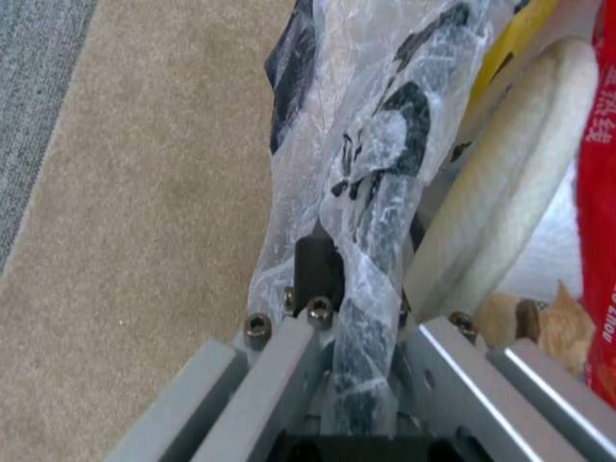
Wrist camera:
- Checking: how far is point (264, 201) from my camera right now in centimetres? Digits only.
= 41.1
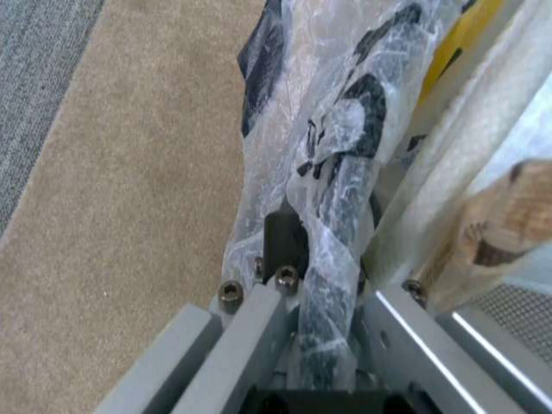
- Checking: how far is point (166, 130) from my camera right now in centimetres? Digits only.
= 42.9
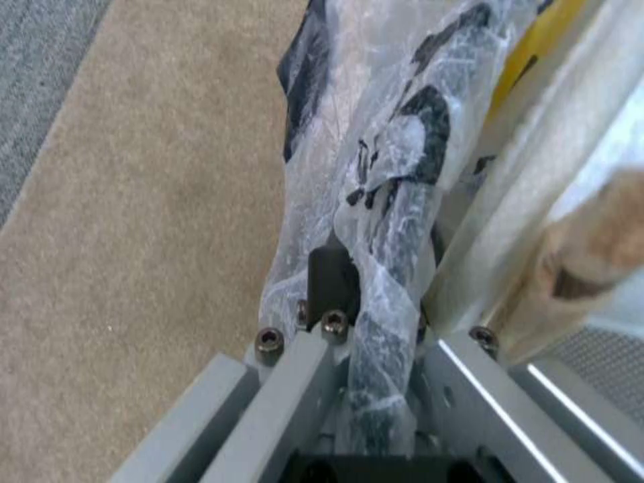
- Checking: how far is point (275, 168) from my camera right now in centimetres? Digits only.
= 41.7
